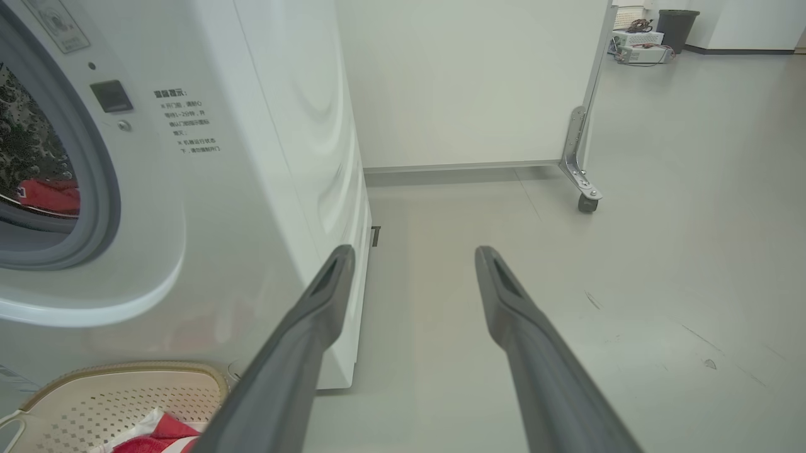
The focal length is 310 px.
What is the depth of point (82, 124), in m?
0.21
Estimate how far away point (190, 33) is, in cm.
16.8
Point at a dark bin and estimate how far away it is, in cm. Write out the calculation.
Pixel: (680, 22)
Edge pixels: (658, 19), (689, 33)
Apparent size = sqrt((689 - 658)^2 + (33 - 19)^2) = 34 px
Actual size: about 22.9 cm
Distance = focal length * actual size / apparent size = 310 * 22.9 / 34 = 208.8 cm
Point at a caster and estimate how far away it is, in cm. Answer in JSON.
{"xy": [587, 202], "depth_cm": 76.7}
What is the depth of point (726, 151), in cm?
97.6
